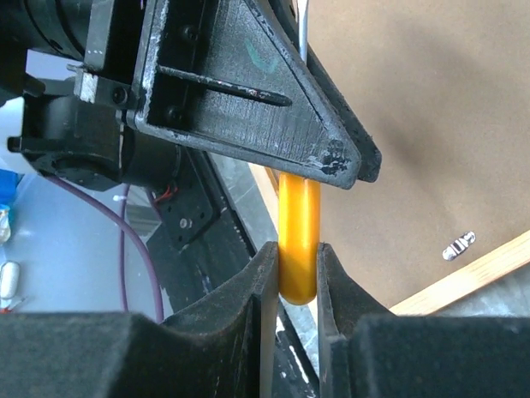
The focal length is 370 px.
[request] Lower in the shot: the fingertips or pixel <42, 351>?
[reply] Pixel <42, 351>.
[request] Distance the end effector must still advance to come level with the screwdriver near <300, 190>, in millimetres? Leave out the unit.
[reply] 12
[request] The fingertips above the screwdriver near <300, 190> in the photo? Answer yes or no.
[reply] No.
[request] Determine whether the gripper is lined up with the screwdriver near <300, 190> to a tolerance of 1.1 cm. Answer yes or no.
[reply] No.
